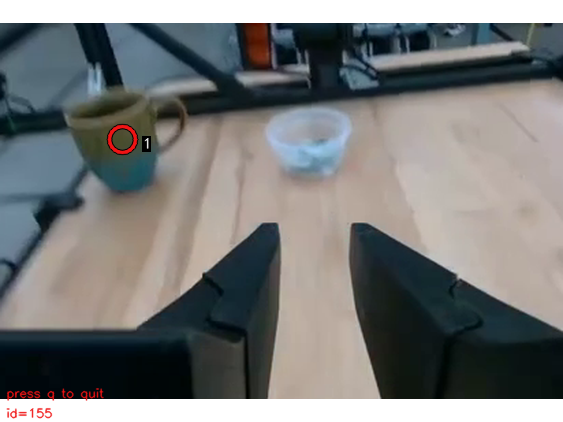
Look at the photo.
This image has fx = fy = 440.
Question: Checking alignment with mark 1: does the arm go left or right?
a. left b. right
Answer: a

